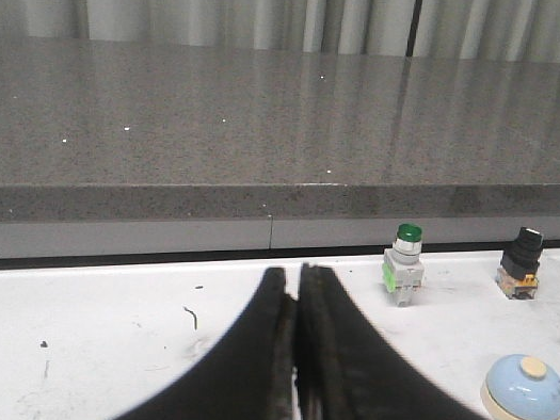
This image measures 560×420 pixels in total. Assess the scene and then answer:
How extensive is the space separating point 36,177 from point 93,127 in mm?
140

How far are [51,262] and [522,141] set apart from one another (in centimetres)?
60.8

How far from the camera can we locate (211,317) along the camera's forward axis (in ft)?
1.647

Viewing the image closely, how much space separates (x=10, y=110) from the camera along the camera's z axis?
667 millimetres

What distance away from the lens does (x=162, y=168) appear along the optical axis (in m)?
0.555

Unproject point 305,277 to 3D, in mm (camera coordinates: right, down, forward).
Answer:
(6, 15, 116)

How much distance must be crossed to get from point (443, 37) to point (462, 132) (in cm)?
53.7

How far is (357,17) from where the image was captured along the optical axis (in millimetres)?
1095

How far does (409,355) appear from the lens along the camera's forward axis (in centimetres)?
47.2

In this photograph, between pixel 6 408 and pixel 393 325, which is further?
pixel 393 325

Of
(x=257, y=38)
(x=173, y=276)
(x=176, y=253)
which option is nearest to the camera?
(x=173, y=276)

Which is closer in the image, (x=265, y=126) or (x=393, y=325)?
(x=393, y=325)

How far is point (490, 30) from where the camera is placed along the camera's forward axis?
116.9cm

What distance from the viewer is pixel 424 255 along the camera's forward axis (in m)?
0.616

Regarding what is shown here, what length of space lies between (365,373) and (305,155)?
1.799 ft

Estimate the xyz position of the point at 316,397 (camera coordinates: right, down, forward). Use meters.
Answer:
(0.006, 0.030, 0.087)

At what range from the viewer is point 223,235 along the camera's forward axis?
571 millimetres

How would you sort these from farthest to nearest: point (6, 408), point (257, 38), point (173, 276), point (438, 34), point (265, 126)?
point (438, 34)
point (257, 38)
point (265, 126)
point (173, 276)
point (6, 408)

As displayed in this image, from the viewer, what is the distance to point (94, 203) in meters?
0.521

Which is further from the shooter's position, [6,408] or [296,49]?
[296,49]

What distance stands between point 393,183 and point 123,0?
705mm

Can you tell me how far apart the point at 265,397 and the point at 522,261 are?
1.736 ft

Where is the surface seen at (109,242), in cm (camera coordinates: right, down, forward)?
(-17.6, 3.3, 55.4)
